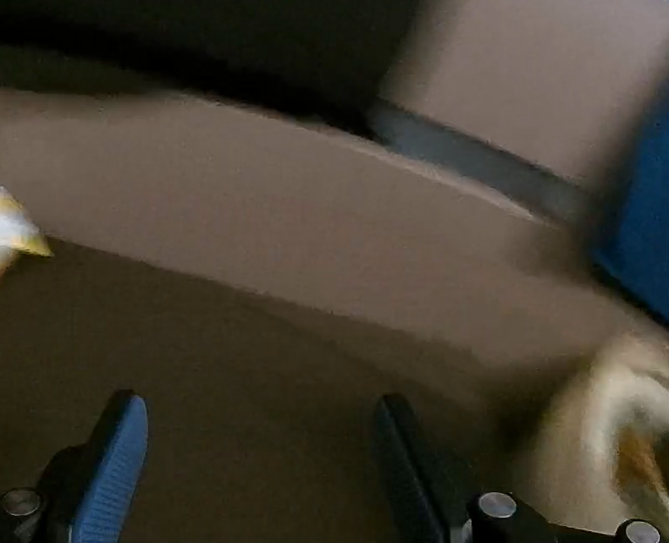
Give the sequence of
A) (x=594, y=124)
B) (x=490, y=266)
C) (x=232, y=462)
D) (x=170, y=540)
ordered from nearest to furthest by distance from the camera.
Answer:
(x=170, y=540), (x=232, y=462), (x=594, y=124), (x=490, y=266)

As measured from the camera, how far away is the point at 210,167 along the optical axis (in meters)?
0.28

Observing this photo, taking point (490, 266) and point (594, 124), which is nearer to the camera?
point (594, 124)

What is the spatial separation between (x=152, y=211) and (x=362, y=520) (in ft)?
0.68

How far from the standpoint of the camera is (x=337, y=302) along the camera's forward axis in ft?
1.11

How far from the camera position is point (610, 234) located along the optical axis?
30.1 cm

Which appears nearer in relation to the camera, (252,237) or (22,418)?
(22,418)

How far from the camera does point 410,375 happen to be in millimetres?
314

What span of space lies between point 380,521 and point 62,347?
173 millimetres

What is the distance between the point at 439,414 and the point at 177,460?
0.16 m

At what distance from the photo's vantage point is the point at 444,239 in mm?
315

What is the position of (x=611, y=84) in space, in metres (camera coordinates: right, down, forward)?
(0.163, -0.105, 0.257)

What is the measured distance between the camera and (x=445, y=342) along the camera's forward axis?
356mm

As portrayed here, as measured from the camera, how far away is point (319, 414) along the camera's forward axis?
0.26m

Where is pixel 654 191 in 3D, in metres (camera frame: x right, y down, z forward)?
(0.206, -0.049, 0.286)

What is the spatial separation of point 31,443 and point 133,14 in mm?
198

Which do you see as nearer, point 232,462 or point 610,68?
point 232,462

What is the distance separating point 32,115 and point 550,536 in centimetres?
30.4

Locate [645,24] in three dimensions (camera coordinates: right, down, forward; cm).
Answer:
(18.3, -13.6, 23.4)

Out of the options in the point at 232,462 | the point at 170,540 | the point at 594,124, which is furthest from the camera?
the point at 594,124

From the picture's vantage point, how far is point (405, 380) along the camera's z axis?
1.014 feet

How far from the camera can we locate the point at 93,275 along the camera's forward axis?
270mm

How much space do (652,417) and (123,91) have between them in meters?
0.47
